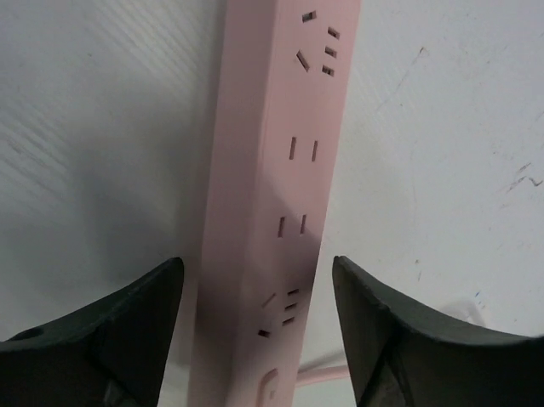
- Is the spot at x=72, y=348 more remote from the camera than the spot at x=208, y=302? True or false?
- False.
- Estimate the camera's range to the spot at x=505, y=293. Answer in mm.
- 255mm.
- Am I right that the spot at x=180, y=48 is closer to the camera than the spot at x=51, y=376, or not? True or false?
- False.
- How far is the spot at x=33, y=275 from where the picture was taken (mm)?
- 132mm.
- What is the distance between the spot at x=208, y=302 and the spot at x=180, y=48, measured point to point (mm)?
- 96mm.
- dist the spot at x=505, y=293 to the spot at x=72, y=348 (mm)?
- 296mm.
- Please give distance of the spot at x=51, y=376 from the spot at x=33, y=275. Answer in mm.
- 91mm.
